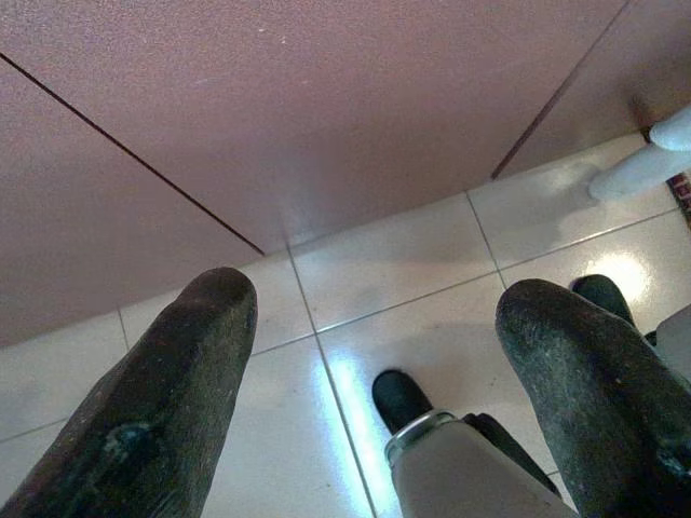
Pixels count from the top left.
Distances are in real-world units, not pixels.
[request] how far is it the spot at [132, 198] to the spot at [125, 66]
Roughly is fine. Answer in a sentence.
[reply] It's about 154 millimetres.
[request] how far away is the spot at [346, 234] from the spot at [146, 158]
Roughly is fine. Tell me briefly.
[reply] approx 403 millimetres
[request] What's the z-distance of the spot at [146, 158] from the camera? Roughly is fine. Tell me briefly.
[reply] Maybe 297 millimetres.
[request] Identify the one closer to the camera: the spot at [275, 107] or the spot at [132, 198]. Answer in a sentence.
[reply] The spot at [275, 107] is closest.
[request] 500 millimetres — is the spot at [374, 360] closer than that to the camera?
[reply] No
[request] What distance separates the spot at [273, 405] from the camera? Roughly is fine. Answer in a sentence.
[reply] It's about 651 millimetres away.
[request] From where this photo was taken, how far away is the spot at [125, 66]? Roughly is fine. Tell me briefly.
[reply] 211 millimetres, roughly.
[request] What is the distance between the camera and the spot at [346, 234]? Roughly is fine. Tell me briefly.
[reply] 676 millimetres.
